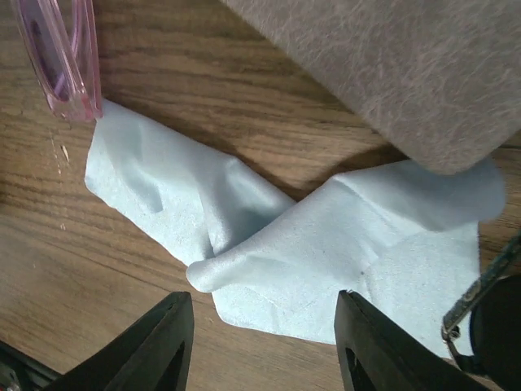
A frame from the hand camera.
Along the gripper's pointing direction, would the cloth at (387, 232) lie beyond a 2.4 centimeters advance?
Yes
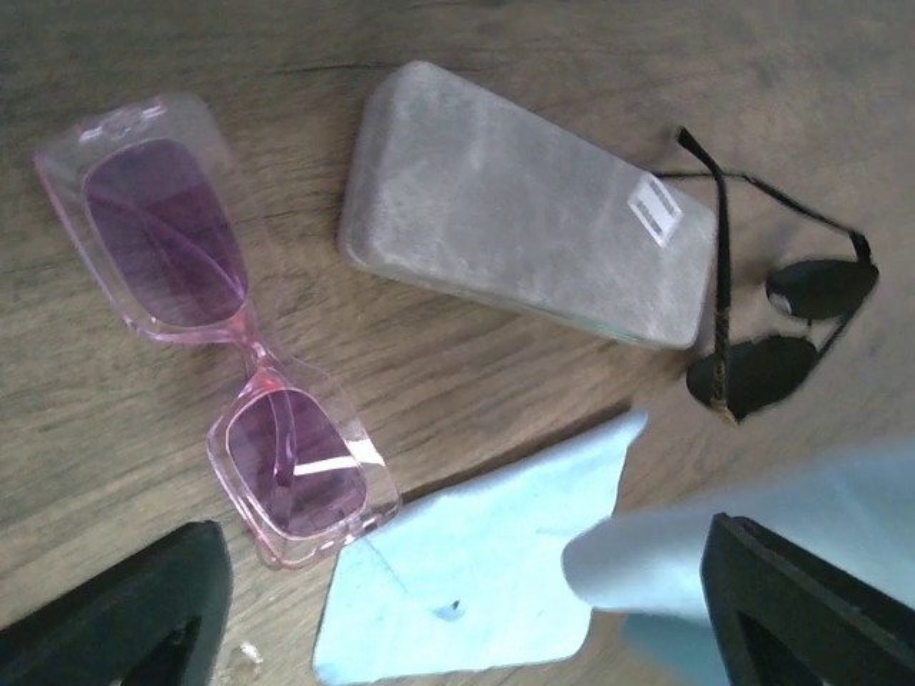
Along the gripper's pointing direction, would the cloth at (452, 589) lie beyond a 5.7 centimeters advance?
Yes
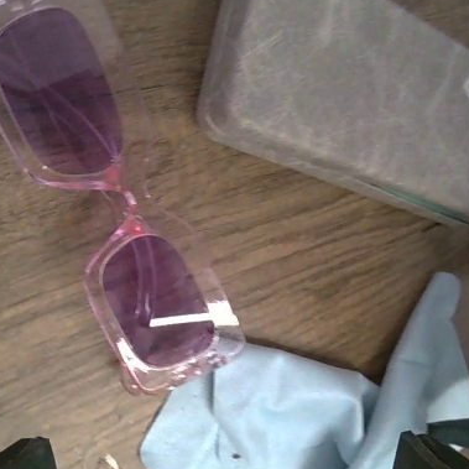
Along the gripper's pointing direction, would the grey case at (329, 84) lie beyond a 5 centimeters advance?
Yes
